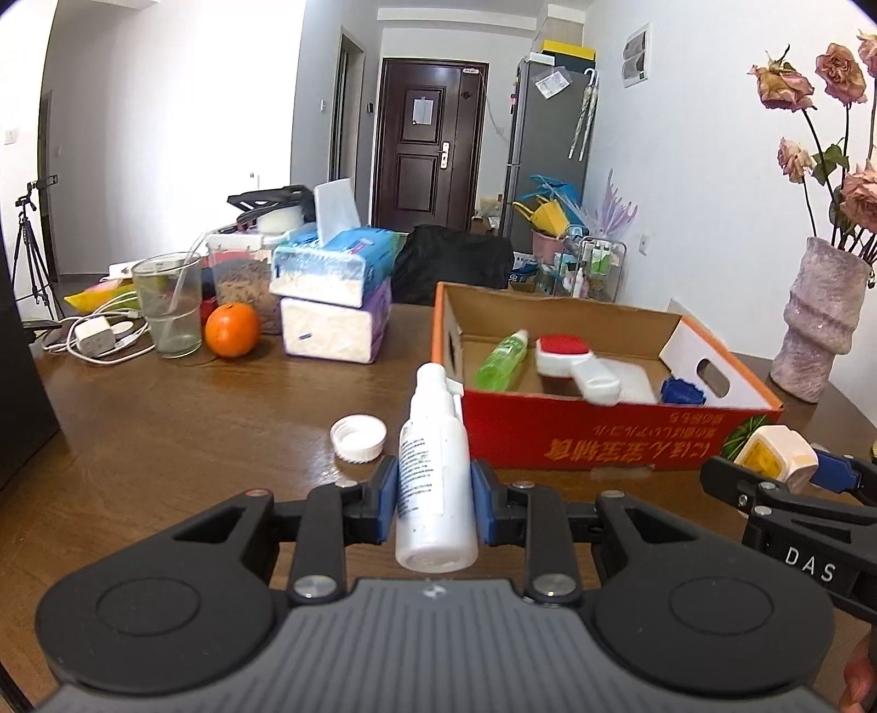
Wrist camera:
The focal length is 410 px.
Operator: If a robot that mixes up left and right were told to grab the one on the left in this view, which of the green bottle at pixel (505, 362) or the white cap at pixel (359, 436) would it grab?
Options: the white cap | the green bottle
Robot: the green bottle
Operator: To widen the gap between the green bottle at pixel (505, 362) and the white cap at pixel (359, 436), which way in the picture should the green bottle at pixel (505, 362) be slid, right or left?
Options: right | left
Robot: right
